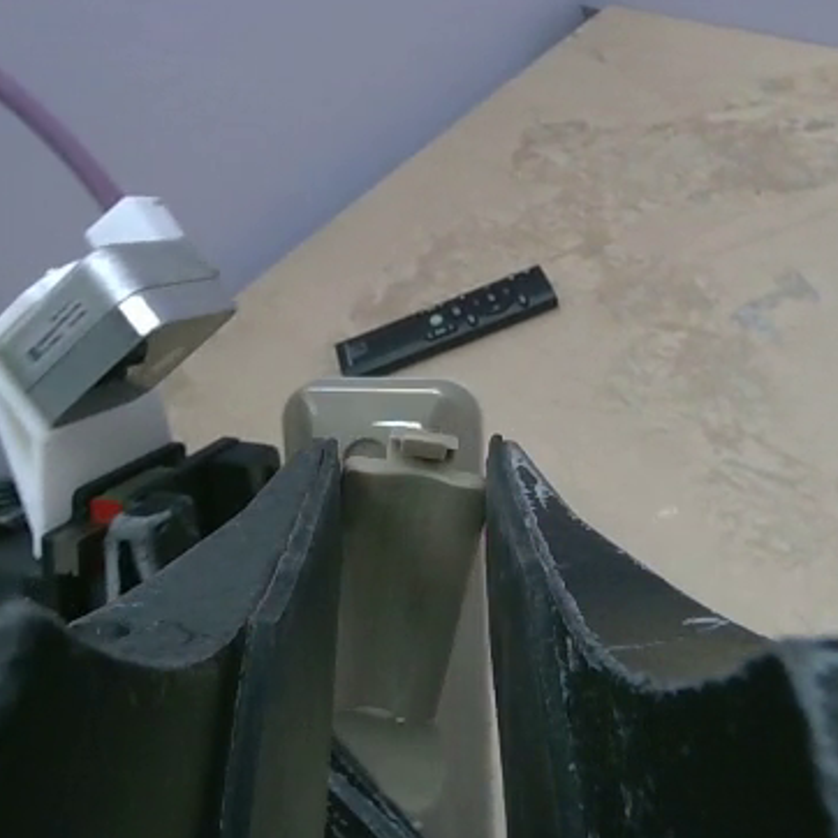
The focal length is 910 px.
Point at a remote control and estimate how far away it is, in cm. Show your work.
Location: (489, 309)
Endpoints: (340, 368), (548, 285)
Apparent size = √((548 − 340)² + (368 − 285)²) = 224 px
Real size ≈ 14.9 cm
Distance = focal length × real size ÷ apparent size = 910 × 14.9 ÷ 224 = 60.5 cm
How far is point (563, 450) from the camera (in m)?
0.526
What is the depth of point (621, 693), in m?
0.046
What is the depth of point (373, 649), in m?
0.154
